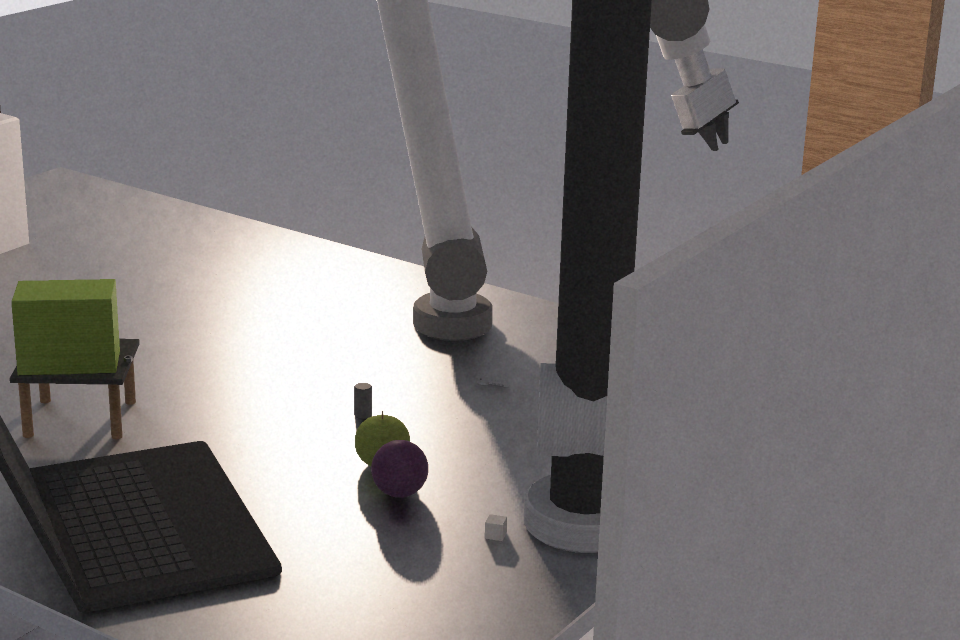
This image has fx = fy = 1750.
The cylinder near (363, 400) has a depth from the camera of 2.21 m.
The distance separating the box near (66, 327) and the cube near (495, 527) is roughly 0.58 m.
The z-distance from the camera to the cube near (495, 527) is 1.94 m.
